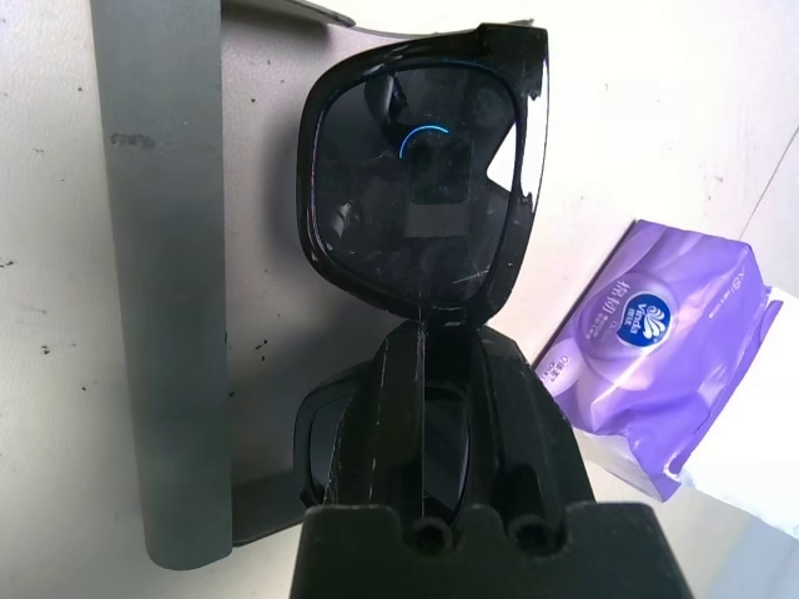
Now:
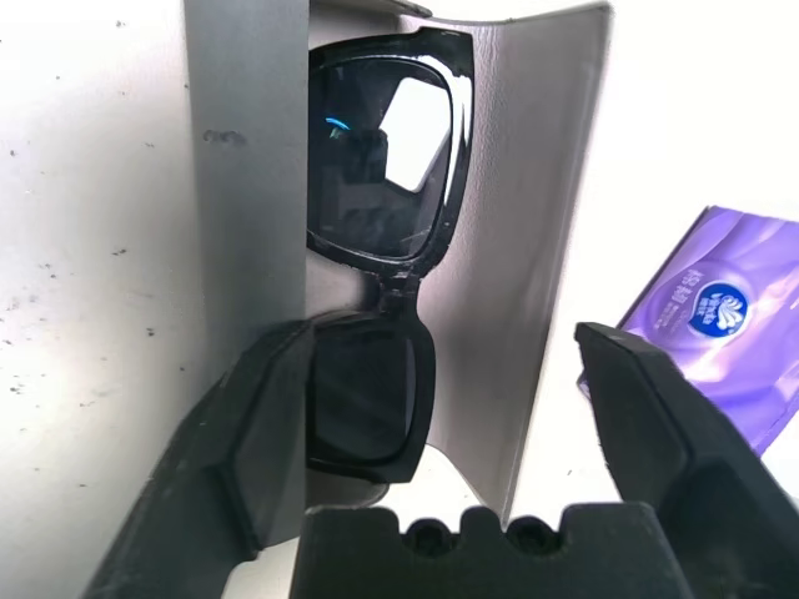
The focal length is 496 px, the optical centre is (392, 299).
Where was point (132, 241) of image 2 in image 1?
[21, 252]
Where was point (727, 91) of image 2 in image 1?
[647, 111]
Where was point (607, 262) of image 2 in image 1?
[539, 274]
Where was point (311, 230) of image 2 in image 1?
moved
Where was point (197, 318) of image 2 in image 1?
[101, 334]
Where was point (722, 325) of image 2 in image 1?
[647, 334]
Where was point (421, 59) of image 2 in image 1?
moved
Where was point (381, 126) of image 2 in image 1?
moved
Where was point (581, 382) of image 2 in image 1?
hidden
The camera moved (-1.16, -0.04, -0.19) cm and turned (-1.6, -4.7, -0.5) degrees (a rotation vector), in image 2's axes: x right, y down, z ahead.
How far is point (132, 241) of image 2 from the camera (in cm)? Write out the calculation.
Match in image 1: (21, 252)
Lens distortion: small
With the camera's turn undone = (21, 252) rotated by (1.6, 4.7, 0.5) degrees = (80, 238)
Disparity in x = 80 - 132 = -52 px
Pixels from centre = 80 - 392 = -312 px
Depth = (focal length · move right - pixels from centre · move ahead) / disparity = (496 · (-1.16) - (-312) · (-0.19)) / (-52) = (-575.36 - 59.28) / (-52) = -634.64 / (-52) = 12.2 cm
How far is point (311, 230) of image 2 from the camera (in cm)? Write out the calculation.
Match in image 1: it moved, so can't triangulate
Depth ≈ 13.6 cm
